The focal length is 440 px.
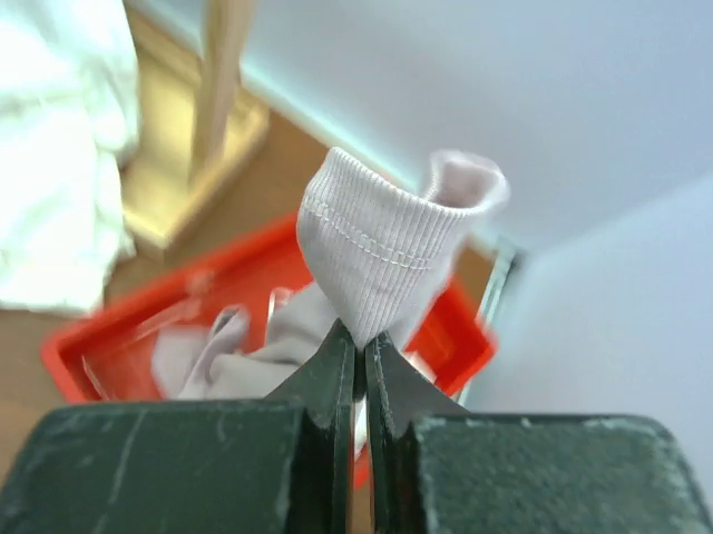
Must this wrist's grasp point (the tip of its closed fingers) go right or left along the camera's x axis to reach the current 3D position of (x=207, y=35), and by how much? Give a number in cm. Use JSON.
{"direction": "left", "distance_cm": 12.2}

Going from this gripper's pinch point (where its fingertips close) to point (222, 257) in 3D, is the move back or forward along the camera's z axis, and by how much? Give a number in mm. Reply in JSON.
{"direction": "forward", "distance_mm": 332}

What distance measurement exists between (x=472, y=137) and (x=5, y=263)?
0.576 m

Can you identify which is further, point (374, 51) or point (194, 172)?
point (374, 51)

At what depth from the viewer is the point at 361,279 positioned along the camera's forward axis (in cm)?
11.7

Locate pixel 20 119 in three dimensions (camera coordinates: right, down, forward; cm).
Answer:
(-32.9, -14.7, 41.3)

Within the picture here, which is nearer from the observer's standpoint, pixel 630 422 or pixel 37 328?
pixel 630 422

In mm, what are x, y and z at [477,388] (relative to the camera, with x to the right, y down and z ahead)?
(177, 182, 693)

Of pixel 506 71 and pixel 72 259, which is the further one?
pixel 506 71

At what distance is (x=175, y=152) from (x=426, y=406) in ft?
2.043

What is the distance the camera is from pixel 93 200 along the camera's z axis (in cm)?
45.4

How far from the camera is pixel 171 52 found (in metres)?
0.601

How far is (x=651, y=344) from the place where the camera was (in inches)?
18.07

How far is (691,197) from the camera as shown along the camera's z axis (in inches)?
20.75

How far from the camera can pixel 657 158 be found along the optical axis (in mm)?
530

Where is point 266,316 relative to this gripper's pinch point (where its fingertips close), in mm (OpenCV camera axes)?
(-123, 36, 404)

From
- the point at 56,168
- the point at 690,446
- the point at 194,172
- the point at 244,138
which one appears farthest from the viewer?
the point at 244,138

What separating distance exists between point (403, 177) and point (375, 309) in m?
0.642

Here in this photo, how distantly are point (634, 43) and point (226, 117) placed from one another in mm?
431

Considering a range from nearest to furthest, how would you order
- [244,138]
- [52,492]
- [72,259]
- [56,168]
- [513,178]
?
[52,492]
[56,168]
[72,259]
[244,138]
[513,178]

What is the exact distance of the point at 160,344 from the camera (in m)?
0.485

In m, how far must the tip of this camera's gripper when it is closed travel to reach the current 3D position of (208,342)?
0.392

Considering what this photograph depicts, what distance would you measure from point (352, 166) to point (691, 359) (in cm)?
44.5

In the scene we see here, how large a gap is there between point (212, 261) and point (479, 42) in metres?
0.399

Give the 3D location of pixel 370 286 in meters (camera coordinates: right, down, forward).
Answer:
(0.001, 0.003, 0.117)

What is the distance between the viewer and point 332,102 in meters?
0.674

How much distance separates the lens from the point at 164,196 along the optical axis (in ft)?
1.804
